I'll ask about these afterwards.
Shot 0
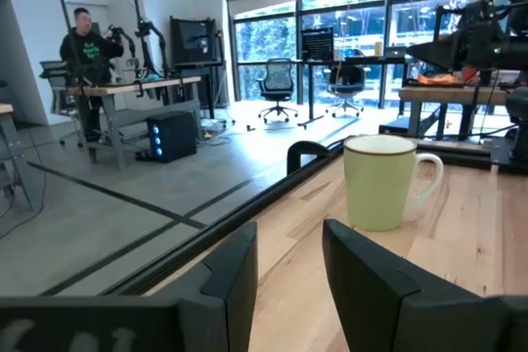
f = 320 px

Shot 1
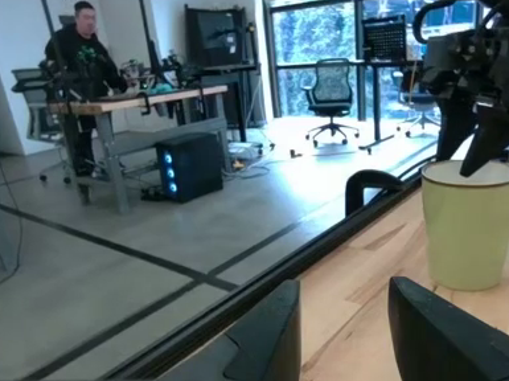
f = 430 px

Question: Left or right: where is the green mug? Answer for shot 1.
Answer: right

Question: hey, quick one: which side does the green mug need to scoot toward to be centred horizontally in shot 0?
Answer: left

